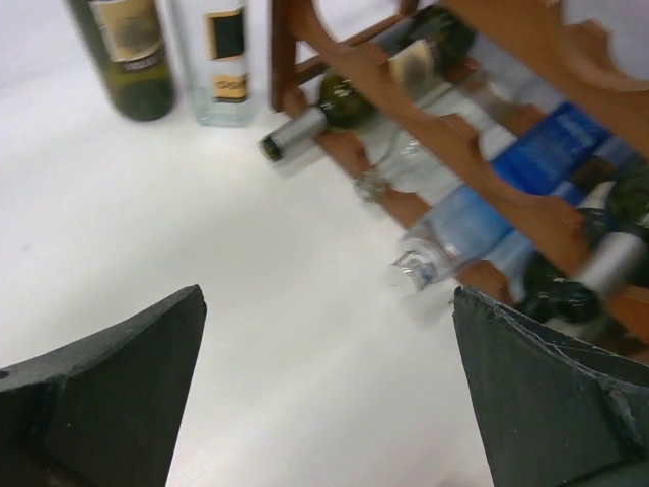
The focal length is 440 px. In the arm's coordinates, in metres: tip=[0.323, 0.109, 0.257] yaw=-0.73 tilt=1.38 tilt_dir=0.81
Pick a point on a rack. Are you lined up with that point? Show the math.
Rack: pixel (637, 107)
Spot straight below the gripper: (288, 403)
Gap right in the picture: about 0.157 m
Gap up in the picture: about 0.110 m
Picture right, in the arm's axes = (cos(yaw), sin(yaw)) = (cos(-0.73), sin(-0.73)) = (0.745, -0.667)
Picture up, in the arm's axes = (-sin(yaw), cos(yaw)) = (0.667, 0.745)
Move = gap right * picture right + gap up * picture up = 0.157 * (0.745, -0.667) + 0.110 * (0.667, 0.745) = (0.190, -0.023) m
Target = tip + move = (0.323, 0.109) + (0.190, -0.023) = (0.513, 0.086) m
Distance to move = sqrt(0.190^2 + (-0.023)^2) = 0.191 m
Lined up (within 0.02 m)? 0.191 >= 0.02, so no
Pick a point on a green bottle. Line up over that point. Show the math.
Green bottle: pixel (428, 41)
Spot straight below the gripper: (288, 403)
Gap right in the picture: about 0.129 m
Gap up in the picture: about 0.363 m
Picture right, in the arm's axes = (cos(yaw), sin(yaw)) = (cos(-0.73), sin(-0.73)) = (0.745, -0.667)
Picture up, in the arm's axes = (-sin(yaw), cos(yaw)) = (0.667, 0.745)
Move = gap right * picture right + gap up * picture up = 0.129 * (0.745, -0.667) + 0.363 * (0.667, 0.745) = (0.338, 0.184) m
Target = tip + move = (0.323, 0.109) + (0.338, 0.184) = (0.661, 0.293) m
Distance to move = sqrt(0.338^2 + 0.184^2) = 0.385 m
Already lined up (within 0.02 m)? 0.385 >= 0.02, so no
